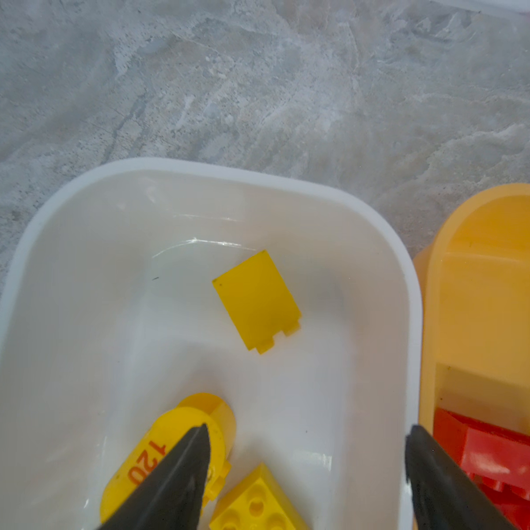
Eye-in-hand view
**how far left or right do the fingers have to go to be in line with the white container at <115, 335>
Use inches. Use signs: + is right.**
-4.2

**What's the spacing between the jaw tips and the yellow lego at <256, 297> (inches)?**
2.9

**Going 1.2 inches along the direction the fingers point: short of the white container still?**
yes

